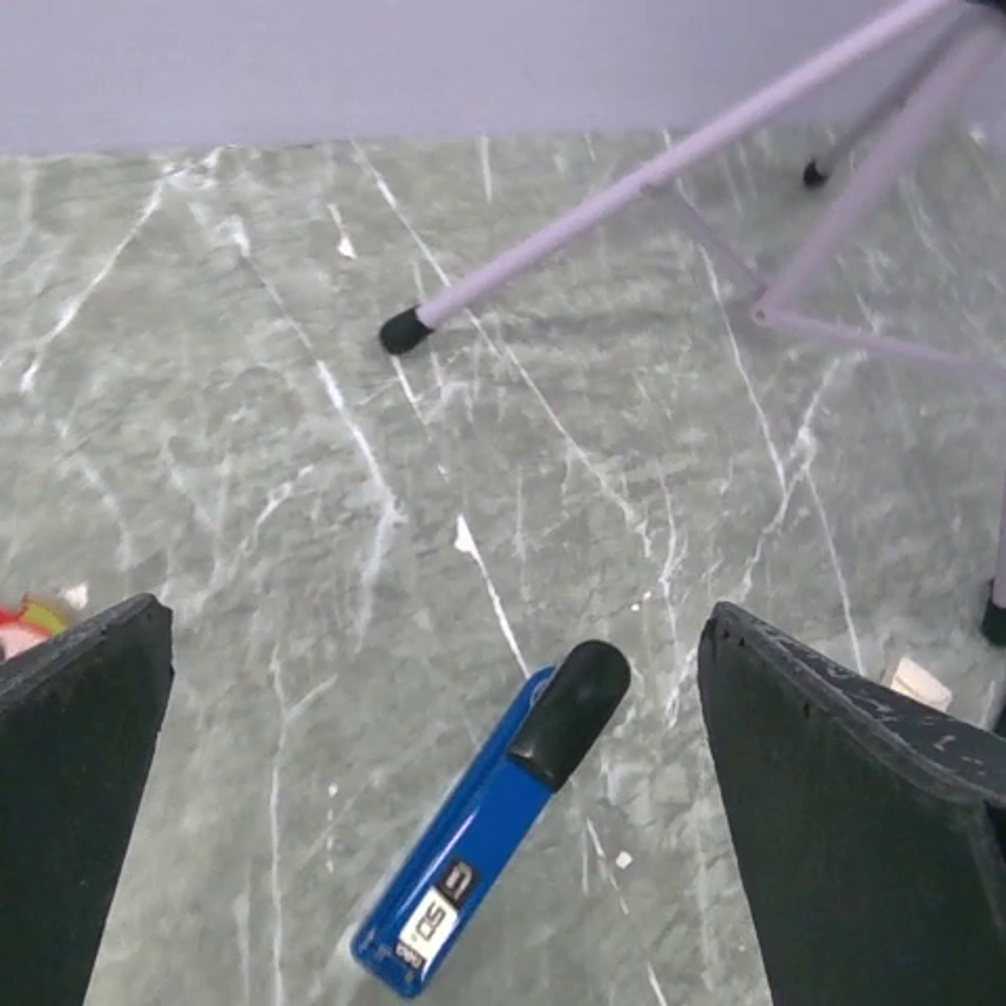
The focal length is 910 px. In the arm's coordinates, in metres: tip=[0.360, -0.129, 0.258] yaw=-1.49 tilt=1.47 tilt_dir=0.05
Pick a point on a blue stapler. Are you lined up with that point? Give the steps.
Blue stapler: pixel (566, 701)
Spot straight below the gripper: (292, 891)
Offset right in the image ≈ 0.094 m
Offset up in the image ≈ 0.065 m
Image right, in the arm's axes = (cos(yaw), sin(yaw)) = (cos(-1.49), sin(-1.49)) = (0.081, -0.997)
Image up, in the arm's axes = (-sin(yaw), cos(yaw)) = (0.997, 0.081)
Move = offset right × image right + offset up × image up = 0.094 × (0.081, -0.997) + 0.065 × (0.997, 0.081) = (0.072, -0.088) m
Goal = tip + move = (0.360, -0.129) + (0.072, -0.088) = (0.432, -0.217) m
Length of the move = √(0.072² + (-0.088)²) = 0.114 m
Lined up (within 0.02 m)? 0.114 ≥ 0.02, so no
